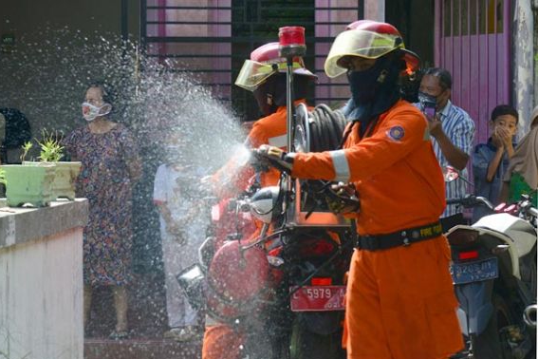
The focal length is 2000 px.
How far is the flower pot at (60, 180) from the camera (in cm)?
985.8
